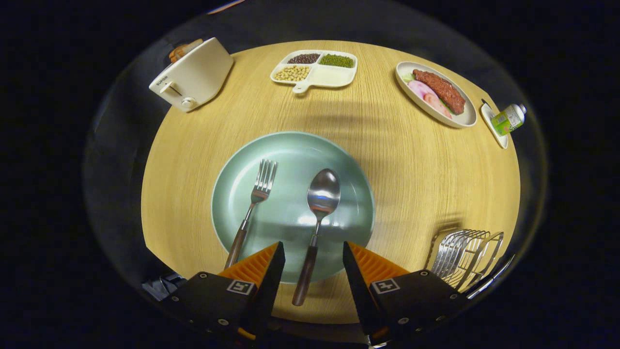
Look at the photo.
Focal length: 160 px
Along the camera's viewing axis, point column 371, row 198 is 6.8 inches out.
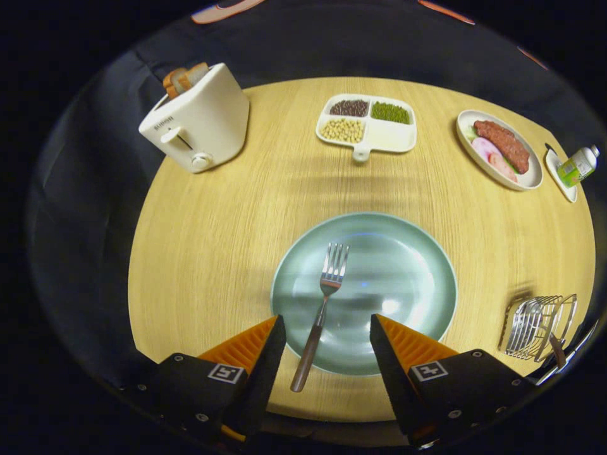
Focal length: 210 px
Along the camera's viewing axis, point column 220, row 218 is 12.0 inches out.
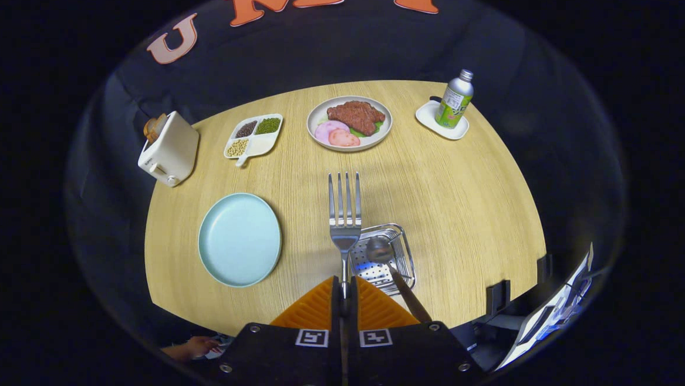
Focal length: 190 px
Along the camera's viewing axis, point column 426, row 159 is 15.5 inches out.
